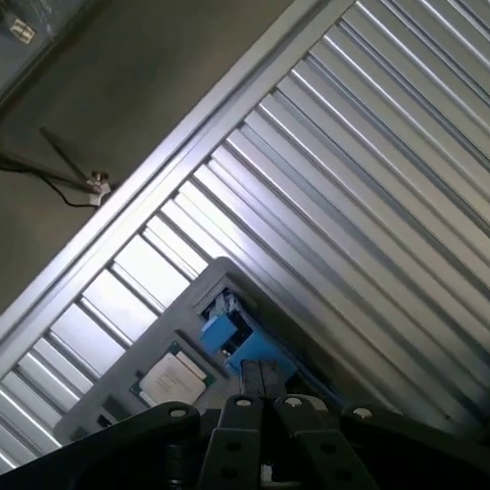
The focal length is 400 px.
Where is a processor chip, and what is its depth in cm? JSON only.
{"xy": [169, 380], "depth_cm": 31.2}
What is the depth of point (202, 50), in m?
1.159
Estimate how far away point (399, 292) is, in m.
0.334
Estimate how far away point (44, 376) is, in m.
0.333
